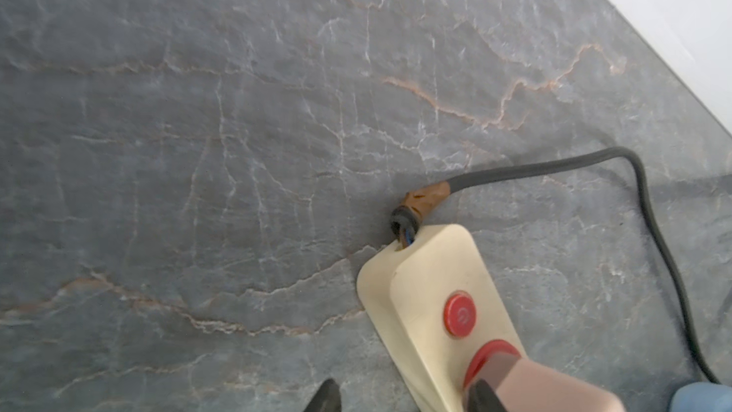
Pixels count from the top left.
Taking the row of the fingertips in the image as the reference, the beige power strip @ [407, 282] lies above it.
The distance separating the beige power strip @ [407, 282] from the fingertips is 4 centimetres.
